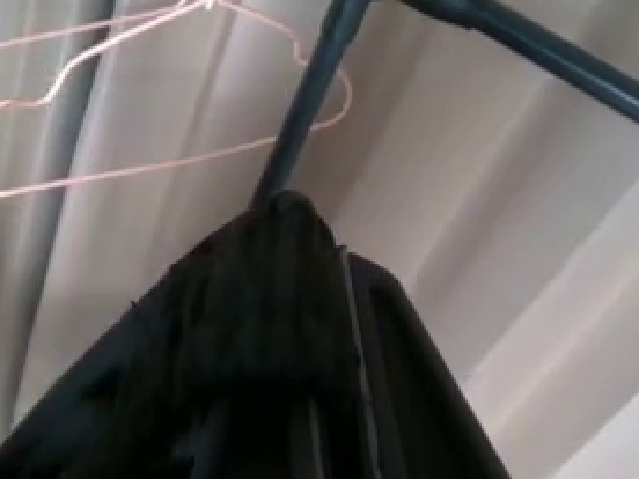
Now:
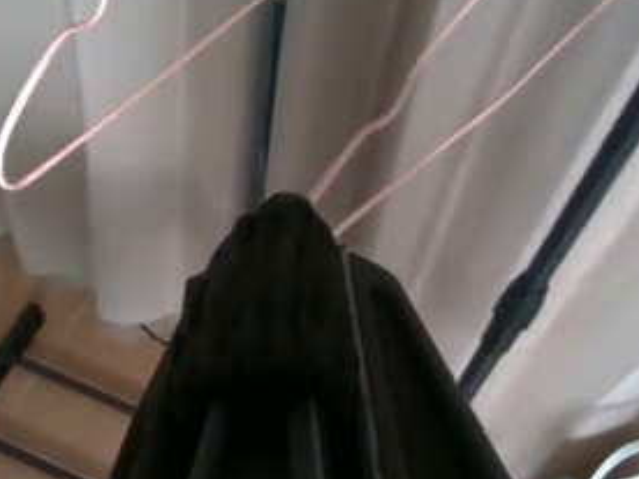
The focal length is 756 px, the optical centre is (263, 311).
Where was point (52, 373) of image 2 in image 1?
out of view
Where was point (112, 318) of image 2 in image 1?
out of view
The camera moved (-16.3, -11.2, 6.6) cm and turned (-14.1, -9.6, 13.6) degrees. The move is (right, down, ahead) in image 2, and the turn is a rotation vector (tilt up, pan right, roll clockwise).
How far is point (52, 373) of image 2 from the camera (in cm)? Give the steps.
In image 1: out of view, so can't triangulate
Estimated depth ≈ 142.0 cm
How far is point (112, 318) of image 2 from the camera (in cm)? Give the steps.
In image 1: out of view, so can't triangulate
Estimated depth ≈ 146.4 cm
